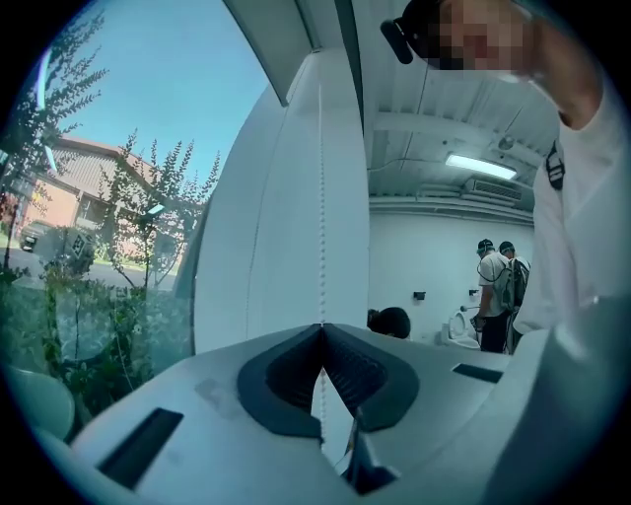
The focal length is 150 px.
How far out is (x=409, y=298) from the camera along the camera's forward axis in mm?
2150

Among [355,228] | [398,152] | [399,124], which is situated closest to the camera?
[355,228]

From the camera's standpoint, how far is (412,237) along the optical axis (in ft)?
7.734

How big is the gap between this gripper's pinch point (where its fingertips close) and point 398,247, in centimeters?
267.3

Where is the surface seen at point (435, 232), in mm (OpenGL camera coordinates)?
(2142, 375, -2276)

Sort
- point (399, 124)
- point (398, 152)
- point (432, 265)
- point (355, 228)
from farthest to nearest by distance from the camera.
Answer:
point (432, 265), point (398, 152), point (399, 124), point (355, 228)

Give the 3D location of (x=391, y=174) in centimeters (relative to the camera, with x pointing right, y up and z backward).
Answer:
(116.3, 122.8, -201.8)

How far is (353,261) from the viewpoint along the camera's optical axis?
0.219 meters

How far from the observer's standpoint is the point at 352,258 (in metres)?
0.220

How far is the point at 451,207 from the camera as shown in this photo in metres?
1.966

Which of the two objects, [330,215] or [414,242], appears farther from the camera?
[414,242]

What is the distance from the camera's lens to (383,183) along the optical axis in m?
2.296

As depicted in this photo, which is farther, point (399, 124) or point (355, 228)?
point (399, 124)

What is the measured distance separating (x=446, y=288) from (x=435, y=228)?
1.087 metres

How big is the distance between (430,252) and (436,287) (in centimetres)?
60.3

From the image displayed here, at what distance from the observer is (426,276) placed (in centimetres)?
217.0

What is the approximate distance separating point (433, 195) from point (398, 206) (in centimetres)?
64.8

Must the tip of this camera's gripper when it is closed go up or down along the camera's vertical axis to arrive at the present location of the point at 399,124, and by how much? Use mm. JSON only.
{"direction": "up", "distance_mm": 1310}

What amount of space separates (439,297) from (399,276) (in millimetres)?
789

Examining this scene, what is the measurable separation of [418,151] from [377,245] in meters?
1.558

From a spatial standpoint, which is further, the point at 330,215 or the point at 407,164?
the point at 407,164

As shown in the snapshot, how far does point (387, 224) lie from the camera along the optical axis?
8.178ft

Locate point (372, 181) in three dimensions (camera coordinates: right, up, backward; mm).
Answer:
(927, 1197, -2287)

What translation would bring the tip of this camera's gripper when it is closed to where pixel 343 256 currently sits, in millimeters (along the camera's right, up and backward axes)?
(32, 47, -114)

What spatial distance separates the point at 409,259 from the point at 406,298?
2.129 feet

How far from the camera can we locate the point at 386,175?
6.752 ft
